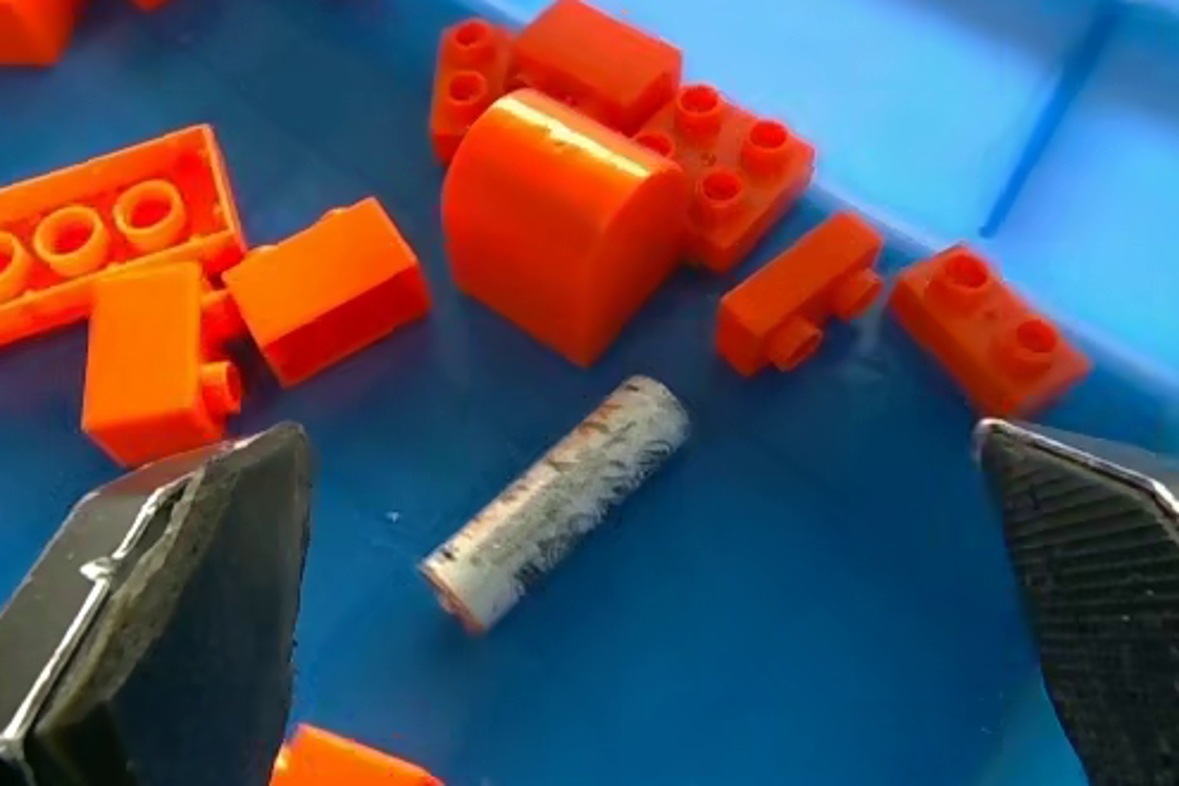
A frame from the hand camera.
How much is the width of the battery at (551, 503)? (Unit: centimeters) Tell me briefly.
Maybe 1.3 centimeters.
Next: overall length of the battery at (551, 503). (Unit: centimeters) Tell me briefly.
About 4.9 centimeters, I think.
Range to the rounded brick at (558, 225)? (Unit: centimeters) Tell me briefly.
Depth: 14.8 centimeters.
